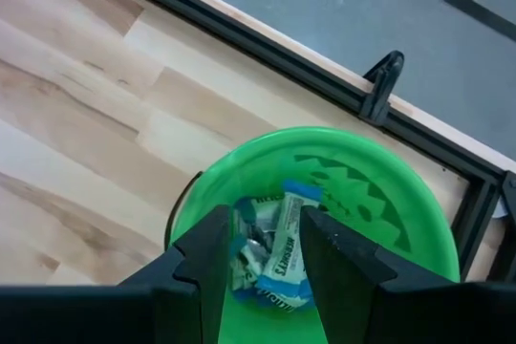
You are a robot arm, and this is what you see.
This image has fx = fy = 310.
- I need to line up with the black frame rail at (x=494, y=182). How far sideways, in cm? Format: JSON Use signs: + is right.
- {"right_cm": 24.0}
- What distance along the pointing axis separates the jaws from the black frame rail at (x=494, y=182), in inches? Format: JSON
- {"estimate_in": 7.4}
